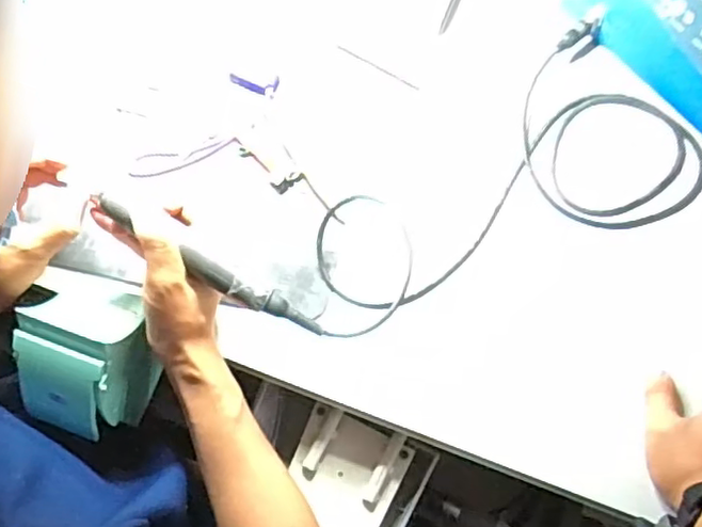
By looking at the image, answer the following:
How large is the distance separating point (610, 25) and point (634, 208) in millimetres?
175

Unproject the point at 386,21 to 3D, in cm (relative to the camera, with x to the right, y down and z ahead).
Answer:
(3.0, -22.1, 68.2)

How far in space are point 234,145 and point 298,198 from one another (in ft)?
0.256

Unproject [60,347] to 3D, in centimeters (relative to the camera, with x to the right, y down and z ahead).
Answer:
(-22.1, 6.5, 49.0)

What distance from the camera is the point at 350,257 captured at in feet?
1.919

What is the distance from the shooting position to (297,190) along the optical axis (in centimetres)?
60.8

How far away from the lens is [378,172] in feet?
2.021

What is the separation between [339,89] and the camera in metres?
0.646

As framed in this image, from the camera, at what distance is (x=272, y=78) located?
64.9 cm

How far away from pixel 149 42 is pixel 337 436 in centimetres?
40.7

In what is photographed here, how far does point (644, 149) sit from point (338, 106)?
28.0 cm

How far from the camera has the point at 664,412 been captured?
0.523 m

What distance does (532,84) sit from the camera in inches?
25.85

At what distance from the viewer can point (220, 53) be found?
660mm

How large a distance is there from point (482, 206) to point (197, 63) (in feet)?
0.972

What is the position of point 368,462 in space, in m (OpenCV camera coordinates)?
(0.015, 0.180, 0.583)

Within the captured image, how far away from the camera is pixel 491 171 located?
2.056 feet
